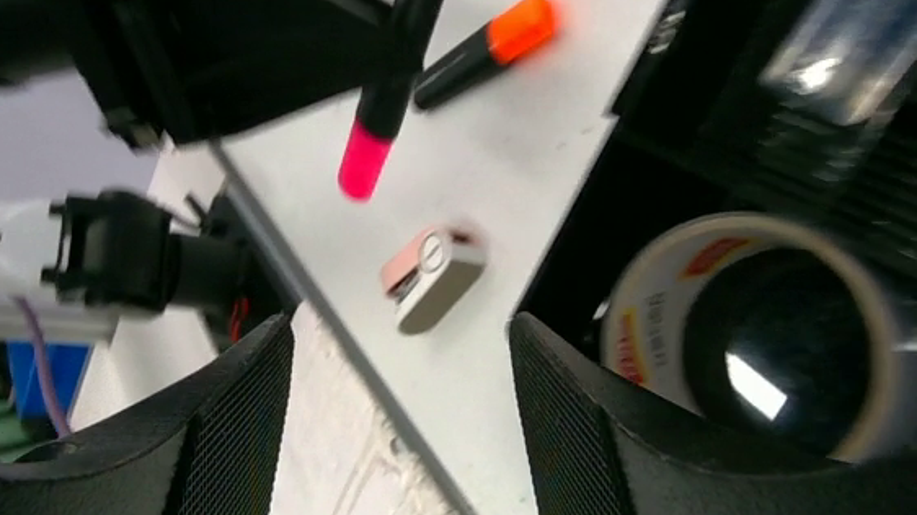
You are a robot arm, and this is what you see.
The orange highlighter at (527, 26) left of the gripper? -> no
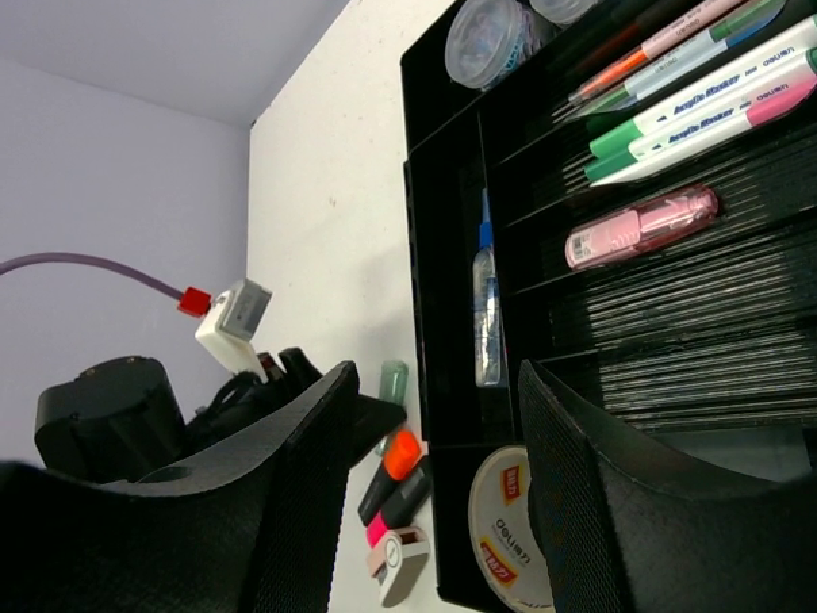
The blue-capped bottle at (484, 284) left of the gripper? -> no
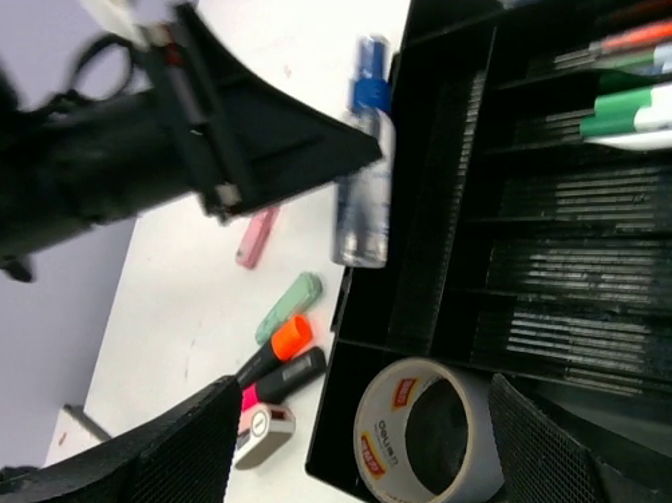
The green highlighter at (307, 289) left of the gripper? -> yes
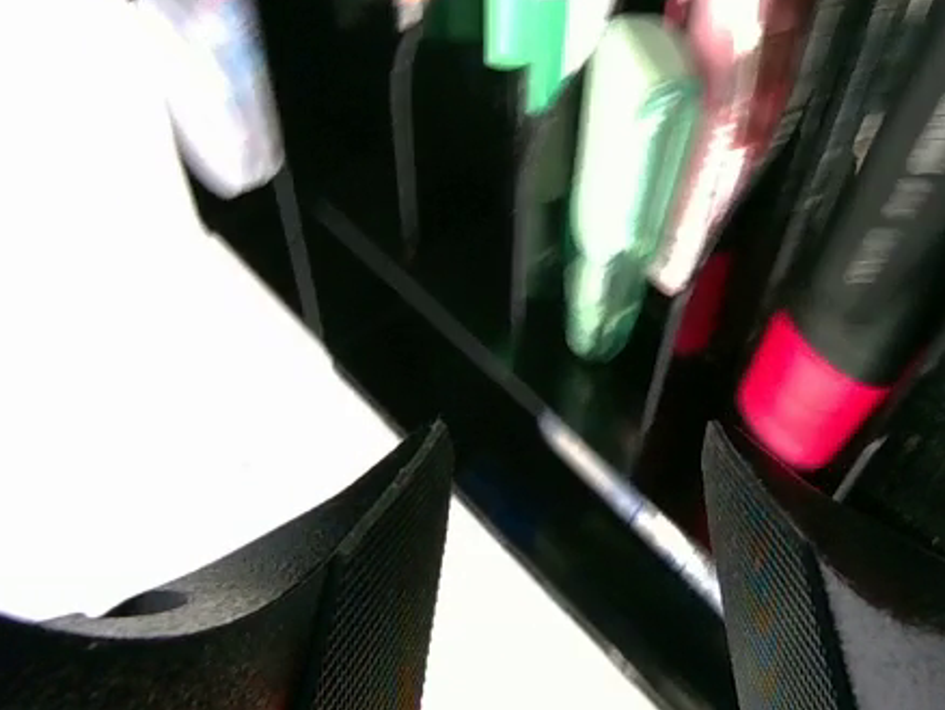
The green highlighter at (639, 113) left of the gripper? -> no
